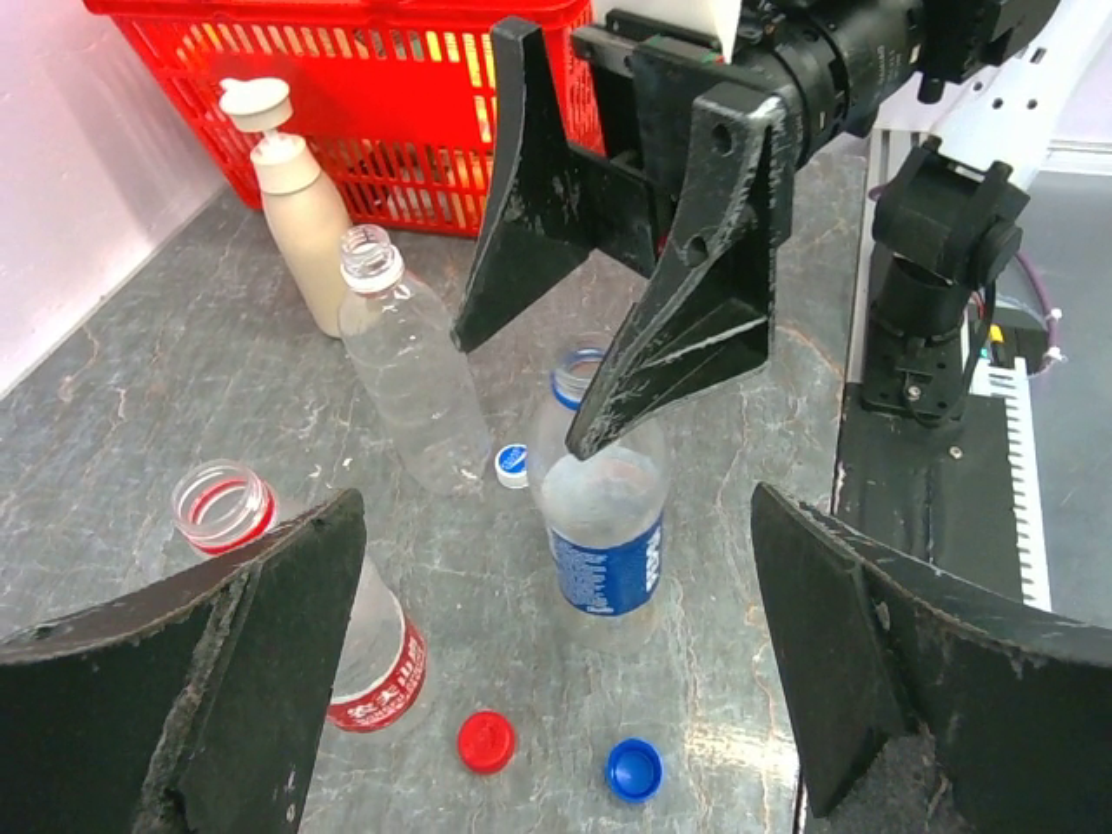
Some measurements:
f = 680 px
Is the blue cap at (635, 768)'s center x pixel coordinate less than the unlabelled bottle at (395, 322)'s? -> No.
Suppose a robot labels objects in order along a horizontal pass, and the unlabelled bottle at (395, 322) gets an earlier label than the blue cap at (635, 768). Did it start at the left or right? -> Left.
Suppose the image is a map with north at the top. Is the blue cap at (635, 768) north of the unlabelled bottle at (395, 322)? -> No.
